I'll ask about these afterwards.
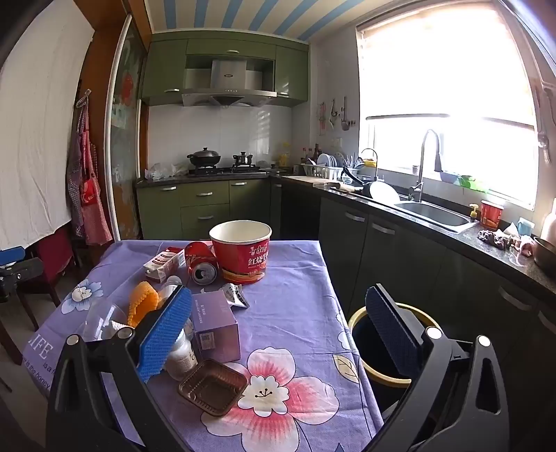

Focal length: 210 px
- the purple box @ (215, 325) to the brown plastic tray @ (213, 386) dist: 8.8 centimetres
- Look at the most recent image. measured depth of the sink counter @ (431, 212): 90.9 centimetres
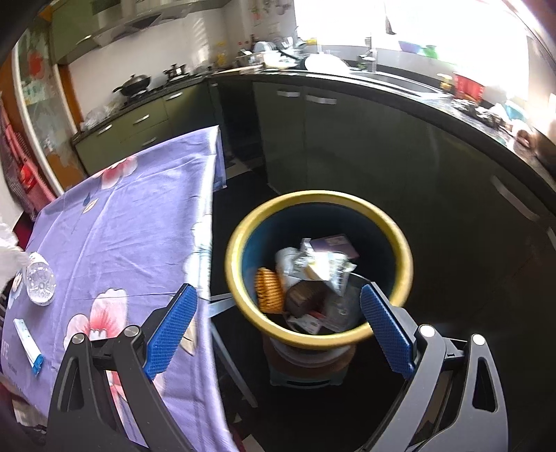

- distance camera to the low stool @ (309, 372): 42.3 centimetres
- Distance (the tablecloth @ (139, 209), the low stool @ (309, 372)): 49.3 centimetres
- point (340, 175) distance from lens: 71.2 centimetres
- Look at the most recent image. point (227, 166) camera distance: 172.7 centimetres
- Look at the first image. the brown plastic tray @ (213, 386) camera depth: 21.2 centimetres
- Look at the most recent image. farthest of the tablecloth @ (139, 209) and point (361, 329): the tablecloth @ (139, 209)
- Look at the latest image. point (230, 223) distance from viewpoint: 125.1 centimetres
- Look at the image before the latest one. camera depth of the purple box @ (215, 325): 23.3 centimetres
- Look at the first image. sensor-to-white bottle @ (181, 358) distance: 20.1 centimetres
